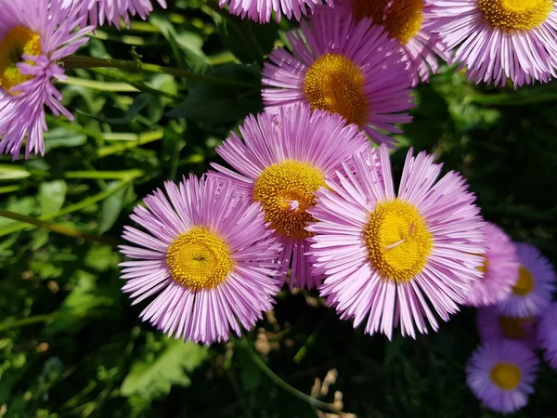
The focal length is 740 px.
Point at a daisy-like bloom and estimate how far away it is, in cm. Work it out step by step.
Location: (396, 243)
Opposite edges: (372, 150), (415, 334)
Apparent span = √((415 - 372)² + (334 - 150)²) = 189 px
Physical span ≈ 4.4 cm
Distance from the camera = focal length · physical span / apparent span = 740 · 4.4 / 189 = 17.2 cm
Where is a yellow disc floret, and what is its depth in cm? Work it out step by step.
Location: (397, 240)
Opposite edges: (391, 201), (405, 280)
Apparent span = √((405 - 391)² + (280 - 201)²) = 80 px
Physical span ≈ 1.9 cm
Distance from the camera = focal length · physical span / apparent span = 740 · 1.9 / 80 = 17.6 cm
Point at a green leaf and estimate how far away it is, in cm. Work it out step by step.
Location: (163, 371)
Opposite edges: (122, 394), (205, 347)
Apparent span = √((205 - 122)² + (394 - 347)²) = 95 px
Physical span ≈ 2.9 cm
Distance from the camera = focal length · physical span / apparent span = 740 · 2.9 / 95 = 22.6 cm
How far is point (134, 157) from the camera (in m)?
0.231
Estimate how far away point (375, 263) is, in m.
0.175
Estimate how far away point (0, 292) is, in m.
0.229
